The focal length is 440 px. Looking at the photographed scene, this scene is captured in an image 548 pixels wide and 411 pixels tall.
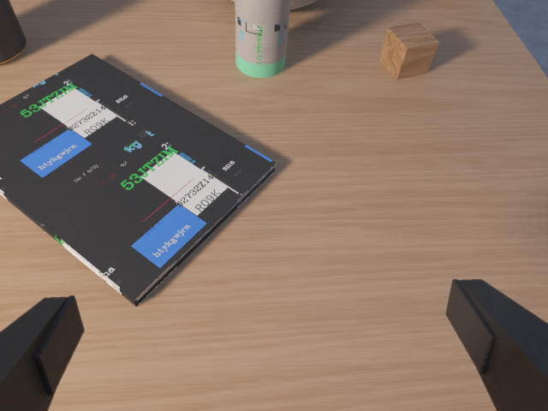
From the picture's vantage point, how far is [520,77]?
1.457 ft

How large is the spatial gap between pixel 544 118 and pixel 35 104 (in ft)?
1.484

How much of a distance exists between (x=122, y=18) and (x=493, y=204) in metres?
0.405

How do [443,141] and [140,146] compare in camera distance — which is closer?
[140,146]

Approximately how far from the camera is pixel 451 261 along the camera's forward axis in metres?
0.309

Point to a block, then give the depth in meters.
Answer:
(408,50), 0.404 meters

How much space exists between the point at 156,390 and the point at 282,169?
7.26 inches

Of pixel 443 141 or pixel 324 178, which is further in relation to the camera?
pixel 443 141

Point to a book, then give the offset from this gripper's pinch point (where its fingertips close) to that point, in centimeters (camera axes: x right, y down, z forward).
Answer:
[121,173], offset (-11.2, -5.0, 21.0)

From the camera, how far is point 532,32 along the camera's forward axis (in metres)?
2.049

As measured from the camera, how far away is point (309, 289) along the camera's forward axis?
28.9 cm

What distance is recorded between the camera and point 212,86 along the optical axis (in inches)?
16.01

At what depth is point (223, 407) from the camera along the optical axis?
24.3 cm

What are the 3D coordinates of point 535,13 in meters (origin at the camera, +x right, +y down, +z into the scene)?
(1.290, -0.948, 2.160)

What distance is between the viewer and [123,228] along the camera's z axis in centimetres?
29.8

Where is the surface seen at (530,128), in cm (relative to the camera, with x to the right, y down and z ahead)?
(23.3, -7.0, 39.8)

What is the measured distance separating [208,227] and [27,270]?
0.392 feet

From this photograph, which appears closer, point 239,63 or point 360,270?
point 360,270

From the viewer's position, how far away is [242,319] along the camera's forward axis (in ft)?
0.899
